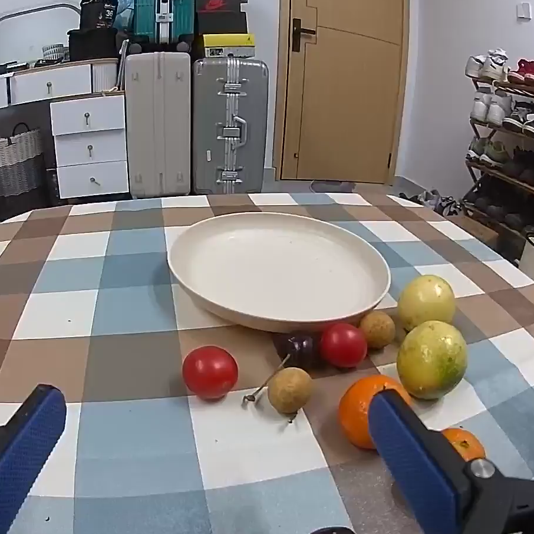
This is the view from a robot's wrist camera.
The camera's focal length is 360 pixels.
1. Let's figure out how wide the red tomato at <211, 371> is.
about 32 millimeters
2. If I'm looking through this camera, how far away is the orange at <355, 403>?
about 176 millimeters
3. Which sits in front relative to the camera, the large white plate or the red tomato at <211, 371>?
the red tomato
